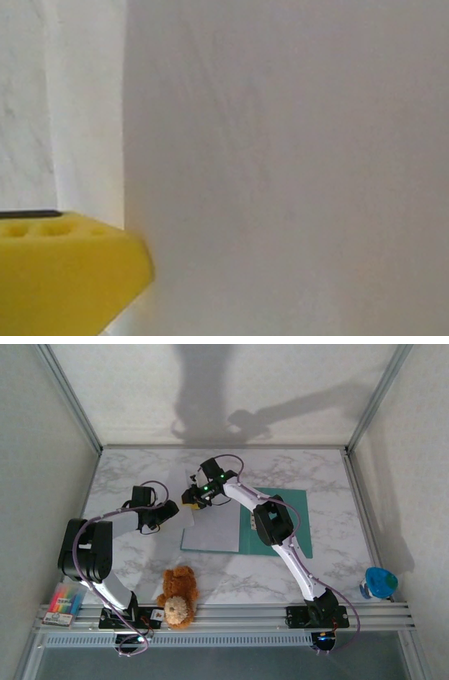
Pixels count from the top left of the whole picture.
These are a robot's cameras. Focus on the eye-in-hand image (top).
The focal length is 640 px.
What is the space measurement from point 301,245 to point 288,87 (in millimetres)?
29

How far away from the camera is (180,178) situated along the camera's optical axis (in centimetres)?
15.9

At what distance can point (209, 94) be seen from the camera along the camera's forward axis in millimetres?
137

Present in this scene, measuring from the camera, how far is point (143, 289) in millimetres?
192

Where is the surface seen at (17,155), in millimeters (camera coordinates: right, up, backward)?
(-100, 6, -321)

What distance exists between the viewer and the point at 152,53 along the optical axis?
15.7 centimetres

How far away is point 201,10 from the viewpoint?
0.132 m

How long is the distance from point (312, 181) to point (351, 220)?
0.011 m

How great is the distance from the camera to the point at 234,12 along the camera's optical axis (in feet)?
0.399

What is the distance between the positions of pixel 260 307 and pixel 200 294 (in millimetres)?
30

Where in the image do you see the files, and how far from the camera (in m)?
[312, 87], 0.105 m

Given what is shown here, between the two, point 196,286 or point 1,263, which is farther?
point 1,263

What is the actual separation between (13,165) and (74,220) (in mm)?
146

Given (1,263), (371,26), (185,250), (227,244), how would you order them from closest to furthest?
1. (371,26)
2. (227,244)
3. (185,250)
4. (1,263)

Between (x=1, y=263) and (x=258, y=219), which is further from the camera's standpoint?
(x=1, y=263)

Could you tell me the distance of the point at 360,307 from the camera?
106mm

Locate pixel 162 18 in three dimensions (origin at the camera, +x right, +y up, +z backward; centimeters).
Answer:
(-1.4, 3.4, -14.9)

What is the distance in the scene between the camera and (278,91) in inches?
4.51
